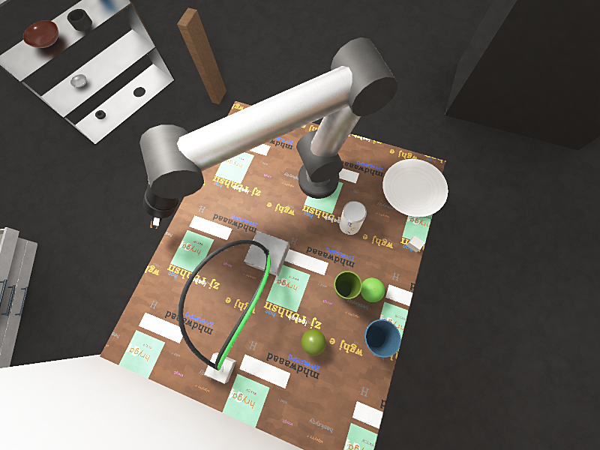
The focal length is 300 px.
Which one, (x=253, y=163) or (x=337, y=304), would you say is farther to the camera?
(x=253, y=163)

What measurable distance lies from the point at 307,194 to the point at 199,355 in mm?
552

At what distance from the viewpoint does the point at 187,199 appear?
38.95 inches

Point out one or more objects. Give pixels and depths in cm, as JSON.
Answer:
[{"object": "block", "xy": [415, 244], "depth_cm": 87.7}, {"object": "ball", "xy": [313, 342], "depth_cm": 77.1}, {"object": "plate", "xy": [415, 187], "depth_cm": 96.7}, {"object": "cup", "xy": [347, 285], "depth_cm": 87.6}]

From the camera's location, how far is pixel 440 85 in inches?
84.83

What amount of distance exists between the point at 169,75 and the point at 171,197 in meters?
2.065

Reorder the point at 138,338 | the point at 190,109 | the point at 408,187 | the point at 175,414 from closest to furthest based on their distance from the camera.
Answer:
the point at 175,414, the point at 138,338, the point at 408,187, the point at 190,109

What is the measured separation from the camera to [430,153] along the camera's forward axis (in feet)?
6.493

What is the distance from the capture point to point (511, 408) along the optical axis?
149.7 cm

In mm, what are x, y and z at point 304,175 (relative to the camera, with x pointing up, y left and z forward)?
(162, -16, 963)

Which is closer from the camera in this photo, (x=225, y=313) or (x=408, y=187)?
(x=225, y=313)

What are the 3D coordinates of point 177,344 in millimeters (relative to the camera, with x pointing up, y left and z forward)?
(-341, 350, 845)

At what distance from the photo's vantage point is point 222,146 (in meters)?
0.582

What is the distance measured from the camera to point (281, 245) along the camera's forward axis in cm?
86.7

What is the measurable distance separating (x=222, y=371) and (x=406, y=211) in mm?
701

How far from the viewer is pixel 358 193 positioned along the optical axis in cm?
97.3

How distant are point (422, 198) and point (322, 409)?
0.685 metres

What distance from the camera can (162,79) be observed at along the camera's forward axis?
226.2cm
